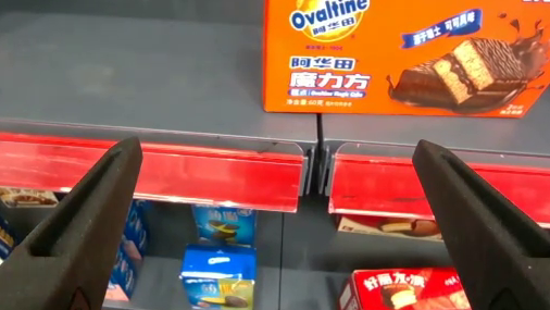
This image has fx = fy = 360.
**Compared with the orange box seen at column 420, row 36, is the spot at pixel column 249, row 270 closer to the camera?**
No

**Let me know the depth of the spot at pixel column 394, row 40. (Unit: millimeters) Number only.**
204

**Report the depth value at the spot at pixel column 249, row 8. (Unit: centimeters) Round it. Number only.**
33

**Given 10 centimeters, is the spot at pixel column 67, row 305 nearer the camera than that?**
Yes

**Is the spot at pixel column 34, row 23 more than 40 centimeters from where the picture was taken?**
No

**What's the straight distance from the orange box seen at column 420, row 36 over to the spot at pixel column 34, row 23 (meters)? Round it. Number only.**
0.31

